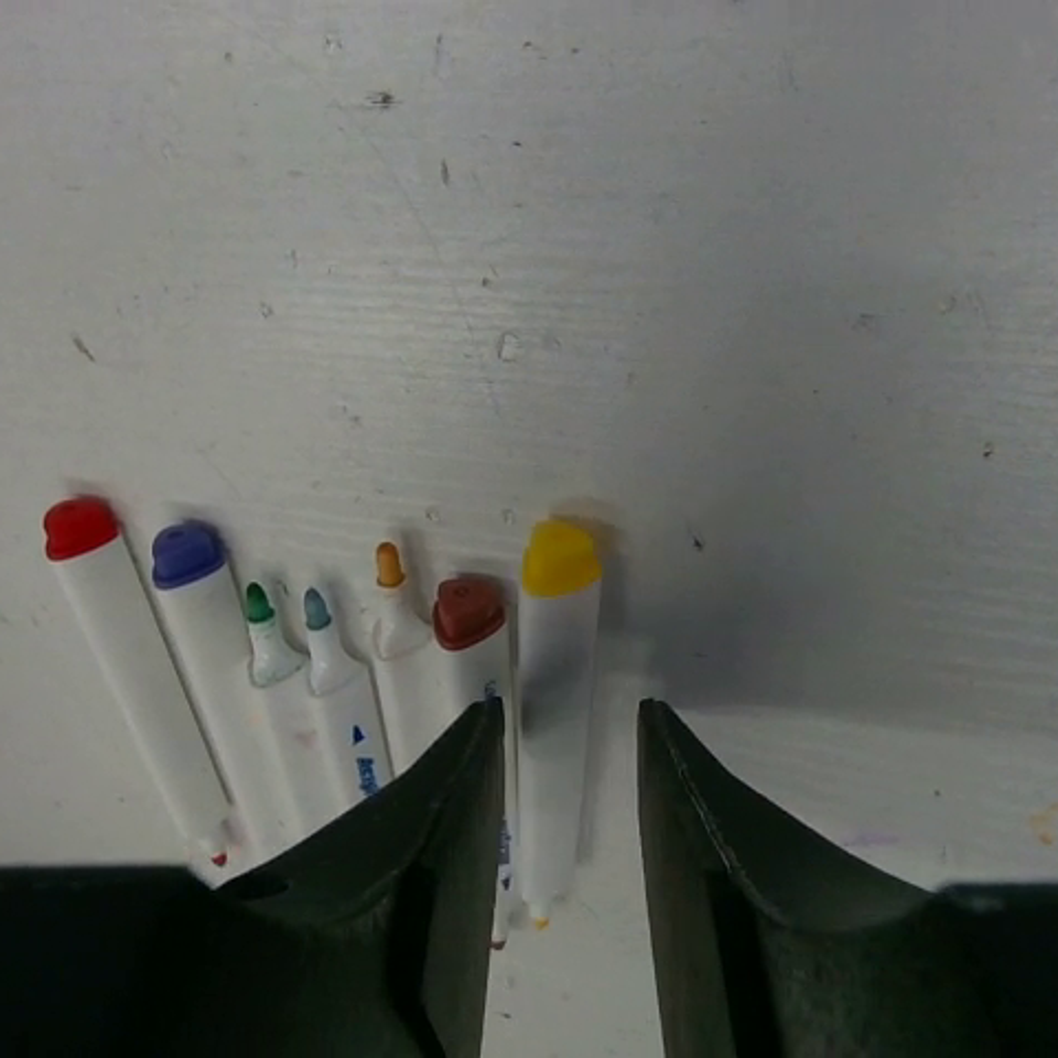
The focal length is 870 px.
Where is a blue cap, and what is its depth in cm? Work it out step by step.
Pixel: (188, 549)
Endpoints: (152, 564), (221, 541)
Size in pixels = √((221 − 152)² + (564 − 541)²) = 73 px
Physical size ≈ 1.2 cm
Distance = focal length × physical size ÷ size in pixels = 870 × 1.2 ÷ 73 = 14.3 cm
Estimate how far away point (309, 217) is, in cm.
11.9
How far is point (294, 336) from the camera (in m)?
0.131
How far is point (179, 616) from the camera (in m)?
0.160
